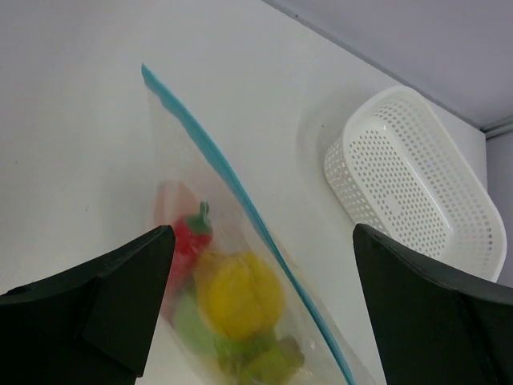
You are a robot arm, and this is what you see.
Prompt: Estimate the distance between the fingertips and the blue zip strip near x=170, y=102.
Response: 13.3 inches

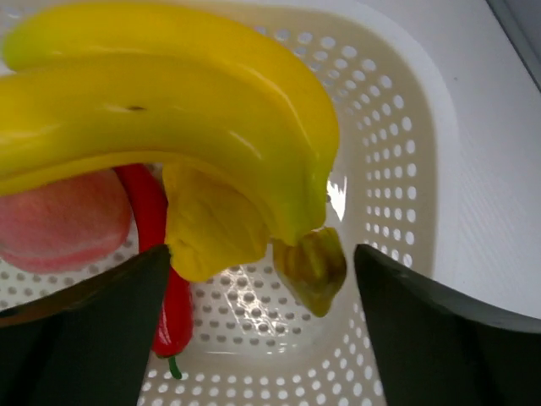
Prompt: Estimate the distance between the fingertips and the chili pepper near x=144, y=189.
Response: 3.7 inches

